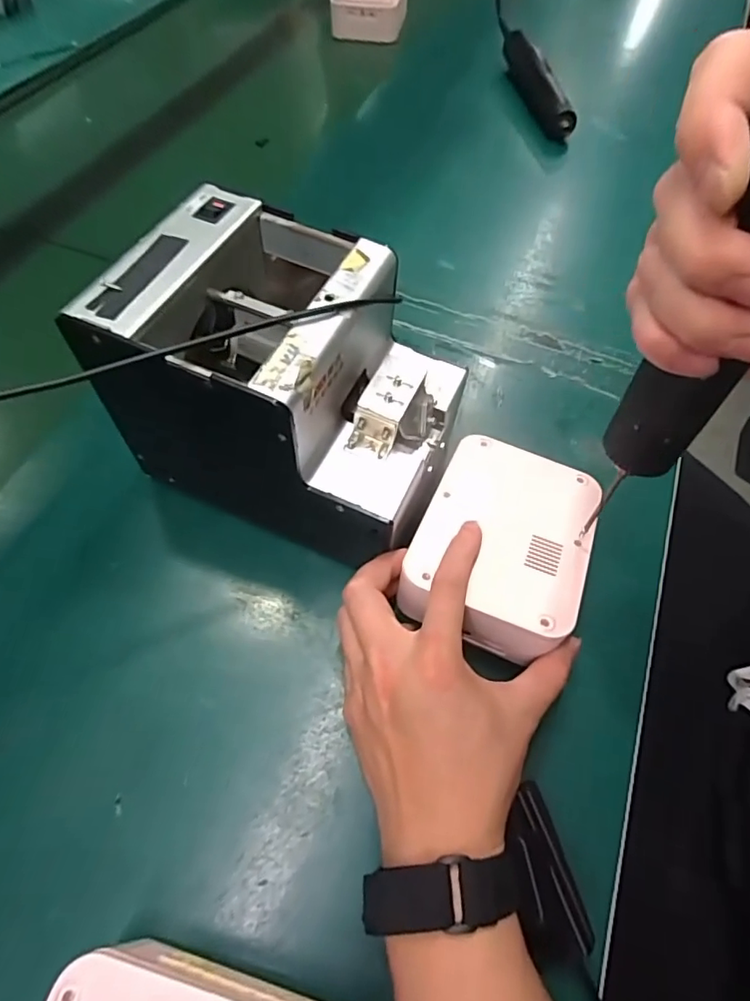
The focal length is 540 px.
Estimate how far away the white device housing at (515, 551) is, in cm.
33.1
